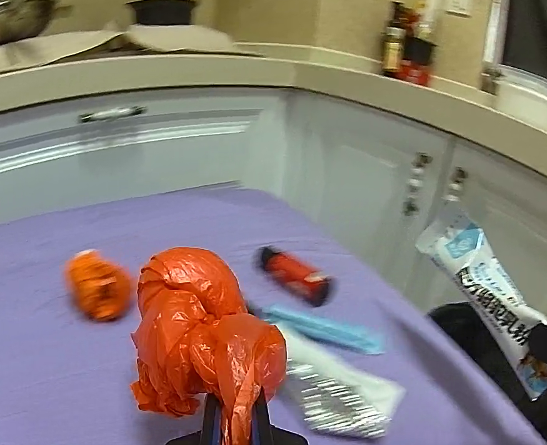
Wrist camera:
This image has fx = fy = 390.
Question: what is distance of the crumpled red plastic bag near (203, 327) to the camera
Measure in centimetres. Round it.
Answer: 12

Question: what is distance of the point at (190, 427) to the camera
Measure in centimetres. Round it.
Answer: 18

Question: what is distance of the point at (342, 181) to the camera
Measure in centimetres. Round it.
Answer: 81

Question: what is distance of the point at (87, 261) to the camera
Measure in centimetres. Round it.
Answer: 25

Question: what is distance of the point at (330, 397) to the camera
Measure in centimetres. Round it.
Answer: 19

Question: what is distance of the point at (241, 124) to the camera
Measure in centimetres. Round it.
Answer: 82

